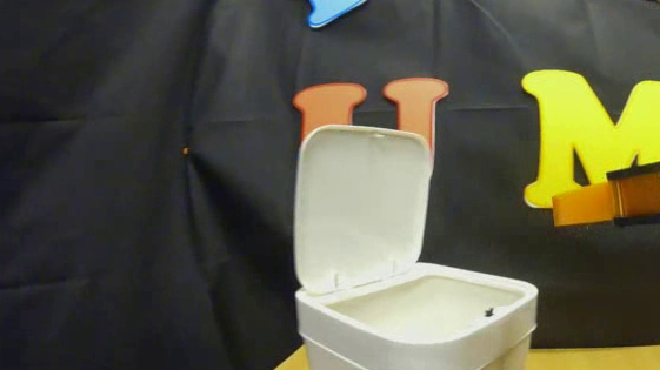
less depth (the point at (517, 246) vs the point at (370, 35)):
point at (517, 246)
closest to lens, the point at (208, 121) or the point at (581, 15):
point at (581, 15)
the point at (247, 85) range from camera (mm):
806
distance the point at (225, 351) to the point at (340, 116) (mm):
660
